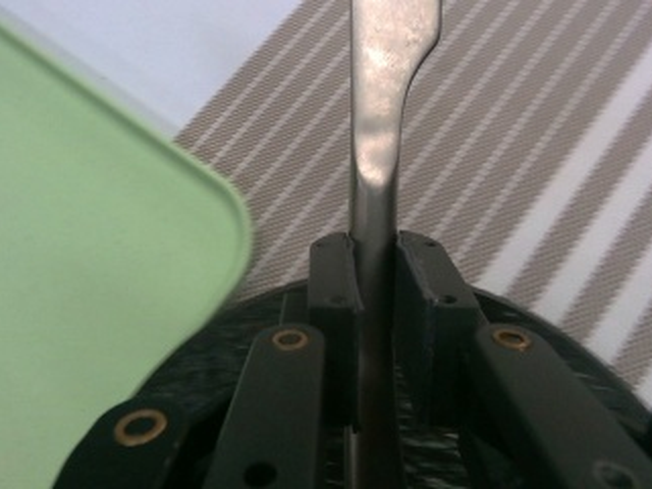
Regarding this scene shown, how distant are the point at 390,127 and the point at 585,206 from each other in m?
0.124

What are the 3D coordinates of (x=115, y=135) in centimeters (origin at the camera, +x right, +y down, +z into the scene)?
(-10.2, -5.3, 21.6)

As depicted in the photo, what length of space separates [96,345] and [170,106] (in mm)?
117

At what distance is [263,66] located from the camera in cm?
22.0

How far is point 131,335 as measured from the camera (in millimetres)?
187

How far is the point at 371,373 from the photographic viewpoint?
3.85 inches

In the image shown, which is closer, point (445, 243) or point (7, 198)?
point (445, 243)

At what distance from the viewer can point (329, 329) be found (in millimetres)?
76

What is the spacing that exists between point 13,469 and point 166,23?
0.721 feet

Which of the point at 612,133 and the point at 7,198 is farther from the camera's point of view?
the point at 7,198

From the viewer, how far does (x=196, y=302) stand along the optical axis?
18.7 centimetres

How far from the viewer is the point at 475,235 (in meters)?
0.183

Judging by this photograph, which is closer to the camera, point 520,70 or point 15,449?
point 15,449

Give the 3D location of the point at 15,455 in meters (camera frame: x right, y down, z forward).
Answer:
(-0.126, 0.085, 0.179)

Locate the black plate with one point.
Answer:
(190, 384)

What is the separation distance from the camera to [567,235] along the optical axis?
7.03 inches

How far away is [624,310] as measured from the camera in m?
0.168

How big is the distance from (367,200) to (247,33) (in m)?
0.168
